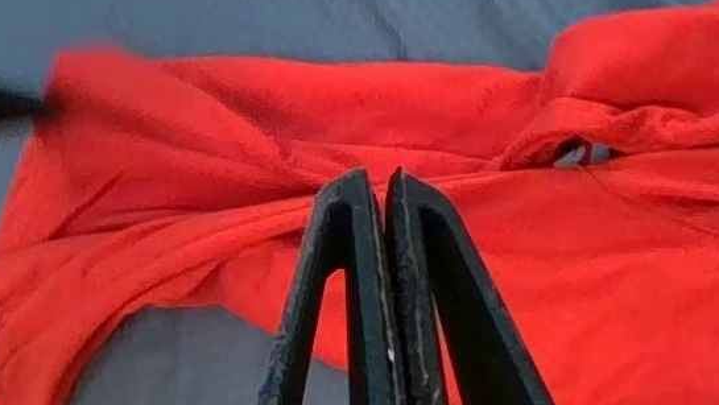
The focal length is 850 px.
Please compare point (251, 201) and point (528, 222) and say which is nearer to the camera.
(a) point (528, 222) (b) point (251, 201)
Answer: (a) point (528, 222)
Please compare point (713, 131) and point (87, 339) and say which is nearer to the camera.
(a) point (713, 131) (b) point (87, 339)
Answer: (a) point (713, 131)
Please compare point (408, 232) and point (417, 77) and say which is nearer to the camera.
(a) point (408, 232) (b) point (417, 77)
Answer: (a) point (408, 232)
Can you tell how far point (66, 230) is from the camera?
(a) 45.2 centimetres (b) 27.2 centimetres (c) 75.1 centimetres
Answer: (a) 45.2 centimetres
